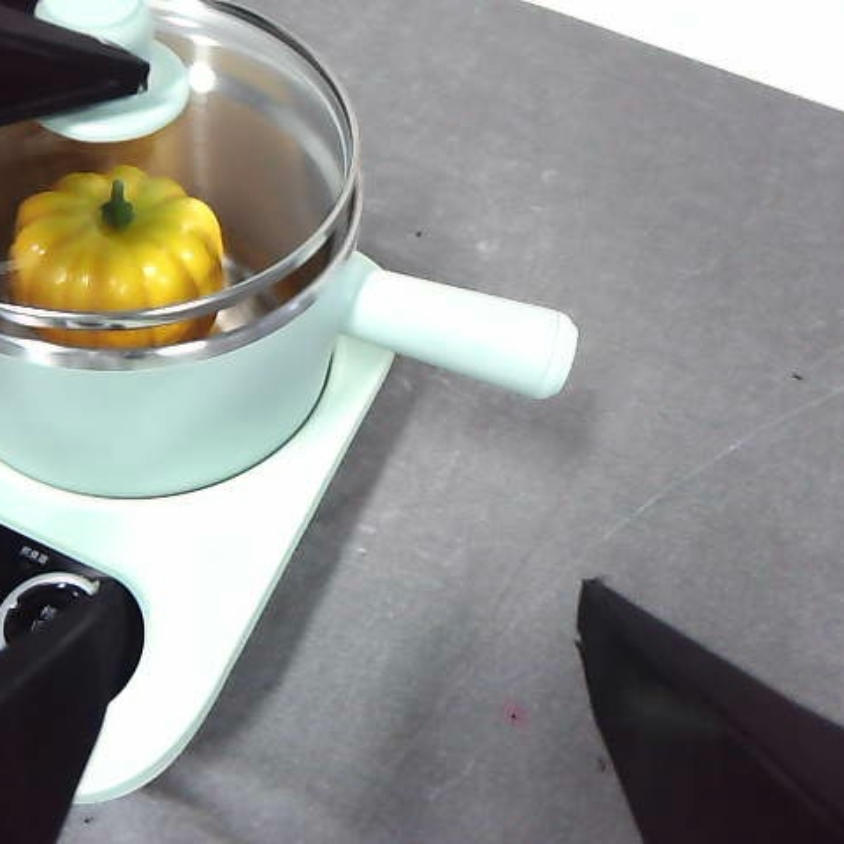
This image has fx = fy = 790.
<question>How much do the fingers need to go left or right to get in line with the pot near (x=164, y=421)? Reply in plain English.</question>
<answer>Looks like 0.059m to the left.</answer>
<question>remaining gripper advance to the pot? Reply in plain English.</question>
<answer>0.129m or so.</answer>
